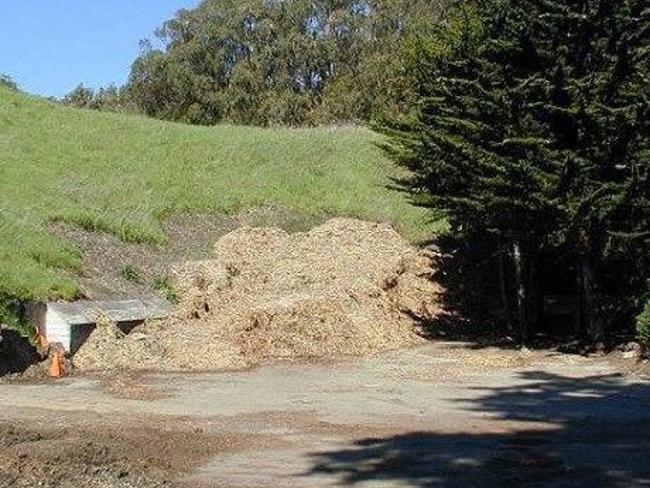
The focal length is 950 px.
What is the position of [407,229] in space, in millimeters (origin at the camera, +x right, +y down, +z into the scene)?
(2524, -431, 28964)

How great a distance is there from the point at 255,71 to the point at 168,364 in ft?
191

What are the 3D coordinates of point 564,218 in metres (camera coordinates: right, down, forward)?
(4.09, -0.43, 16.11)

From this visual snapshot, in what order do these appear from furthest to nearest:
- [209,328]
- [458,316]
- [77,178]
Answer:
[77,178], [458,316], [209,328]

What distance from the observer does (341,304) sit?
2053cm

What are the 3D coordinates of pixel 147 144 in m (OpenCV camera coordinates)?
(-6.40, -3.57, 34.57)

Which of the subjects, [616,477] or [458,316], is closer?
[616,477]

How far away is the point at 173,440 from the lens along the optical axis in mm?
10034

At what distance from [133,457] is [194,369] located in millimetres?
7646

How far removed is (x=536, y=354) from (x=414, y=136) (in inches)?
195

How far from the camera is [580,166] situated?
15.8 meters

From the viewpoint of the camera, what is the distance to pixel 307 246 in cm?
2512

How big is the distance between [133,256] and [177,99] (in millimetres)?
53369

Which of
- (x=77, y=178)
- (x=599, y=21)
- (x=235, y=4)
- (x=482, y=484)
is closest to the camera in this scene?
(x=482, y=484)

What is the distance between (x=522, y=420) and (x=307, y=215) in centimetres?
1917

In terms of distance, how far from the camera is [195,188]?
30495 mm

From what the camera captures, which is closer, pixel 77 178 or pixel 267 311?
pixel 267 311

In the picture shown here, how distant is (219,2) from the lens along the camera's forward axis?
77.4 m

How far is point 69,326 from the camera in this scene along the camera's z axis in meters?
17.3

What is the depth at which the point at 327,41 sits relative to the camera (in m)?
72.0

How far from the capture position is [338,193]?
105 ft

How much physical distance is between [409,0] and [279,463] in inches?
2355

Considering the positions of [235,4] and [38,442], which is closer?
[38,442]
